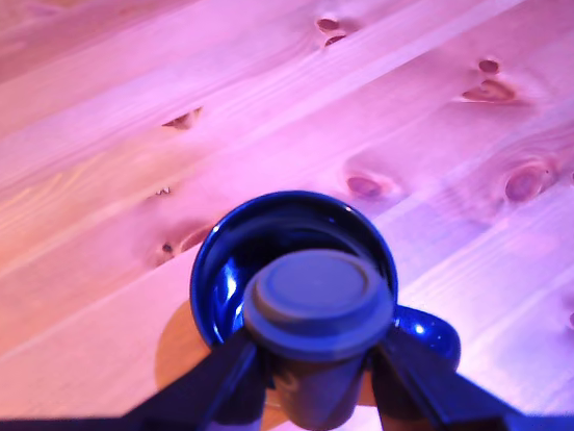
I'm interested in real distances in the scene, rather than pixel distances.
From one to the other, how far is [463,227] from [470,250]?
0.016 m

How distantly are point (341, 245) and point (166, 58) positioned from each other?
22.1cm

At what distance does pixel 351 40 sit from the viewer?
0.367m

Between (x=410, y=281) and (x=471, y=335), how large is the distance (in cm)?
4.4

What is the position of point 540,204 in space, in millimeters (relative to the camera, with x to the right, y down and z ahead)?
(162, -7, 302)

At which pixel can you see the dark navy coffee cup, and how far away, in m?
[234,241], 0.204 m

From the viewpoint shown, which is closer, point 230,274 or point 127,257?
point 230,274

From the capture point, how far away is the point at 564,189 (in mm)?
308

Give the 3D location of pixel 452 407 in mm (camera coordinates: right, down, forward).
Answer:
(28, 32, 80)

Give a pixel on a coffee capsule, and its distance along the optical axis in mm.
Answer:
(317,299), 100 mm

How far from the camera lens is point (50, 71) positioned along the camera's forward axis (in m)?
0.342

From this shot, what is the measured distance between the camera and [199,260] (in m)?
0.181

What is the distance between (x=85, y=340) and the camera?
10.05 inches

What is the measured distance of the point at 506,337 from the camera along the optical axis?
26.1 centimetres

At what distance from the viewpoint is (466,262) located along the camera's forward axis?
282mm

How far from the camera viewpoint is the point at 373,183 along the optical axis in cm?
30.6

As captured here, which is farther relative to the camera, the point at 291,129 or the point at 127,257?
the point at 291,129

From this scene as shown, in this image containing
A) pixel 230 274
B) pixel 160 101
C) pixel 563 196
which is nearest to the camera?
pixel 230 274
